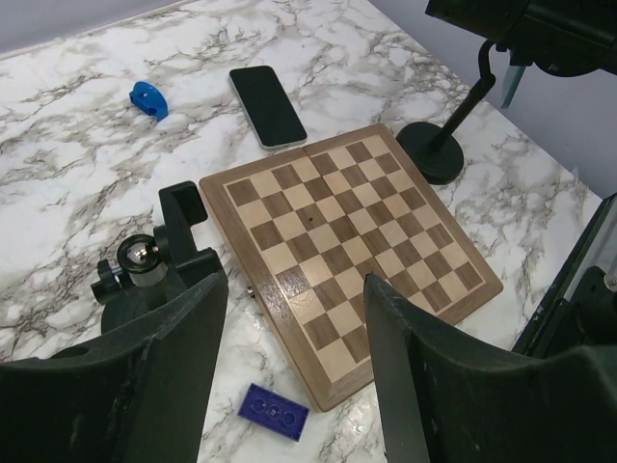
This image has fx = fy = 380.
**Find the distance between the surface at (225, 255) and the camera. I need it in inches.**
17.0

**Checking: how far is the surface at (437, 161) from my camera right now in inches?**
22.3

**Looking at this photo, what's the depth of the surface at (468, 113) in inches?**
19.8

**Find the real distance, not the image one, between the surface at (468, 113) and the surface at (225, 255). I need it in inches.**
14.4

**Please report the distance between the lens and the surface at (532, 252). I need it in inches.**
21.8

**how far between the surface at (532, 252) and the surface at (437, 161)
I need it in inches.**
7.7

